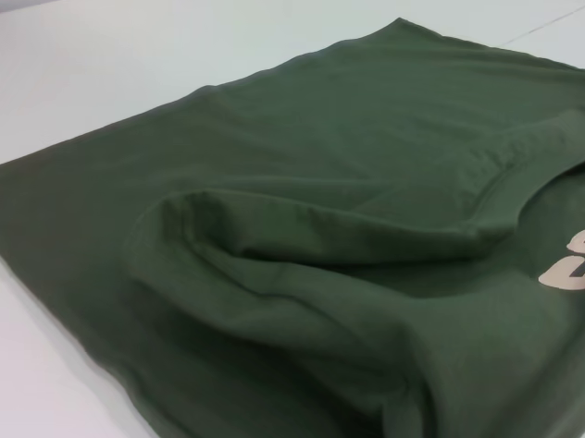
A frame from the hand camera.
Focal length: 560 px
1. Give the depth of pixel column 469, row 46 relative to the camera. Use millimetres.
618 millimetres
2. Please tell me the depth of pixel column 521, row 109 as seen from the camera. Use millimetres.
493 millimetres
3. Tell me how much more distant pixel column 234, row 42 is than pixel column 257, row 366. Use millimetres.
391 millimetres
4. Can you tell how far pixel column 508, row 22 is from the camera? Use millimetres.
683 millimetres
5. Estimate how far from the lens pixel column 156, row 160 is. Use millimetres.
435 millimetres
6. Can you measure pixel column 508, row 22 to pixel column 469, row 46? Use millimetres.
104 millimetres
